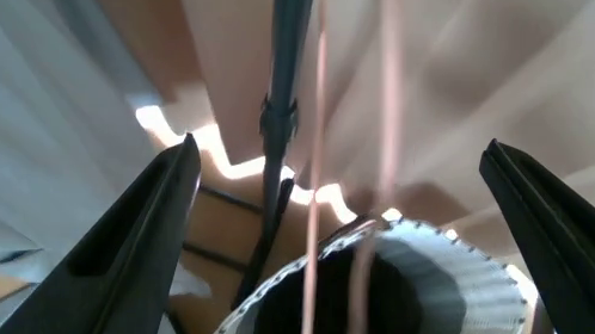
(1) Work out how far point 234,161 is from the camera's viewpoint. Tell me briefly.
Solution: The camera is separated from point 234,161 by 1097 millimeters.
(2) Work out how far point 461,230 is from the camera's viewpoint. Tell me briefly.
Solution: The camera is separated from point 461,230 by 865 millimeters.
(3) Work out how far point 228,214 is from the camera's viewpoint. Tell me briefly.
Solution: The camera is separated from point 228,214 by 1070 millimeters.
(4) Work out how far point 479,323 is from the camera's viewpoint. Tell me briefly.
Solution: The camera is separated from point 479,323 by 728 millimeters.
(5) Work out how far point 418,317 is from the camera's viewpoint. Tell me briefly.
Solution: The camera is separated from point 418,317 by 913 millimeters.
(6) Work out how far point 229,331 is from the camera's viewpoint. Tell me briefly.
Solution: The camera is separated from point 229,331 by 645 millimeters.
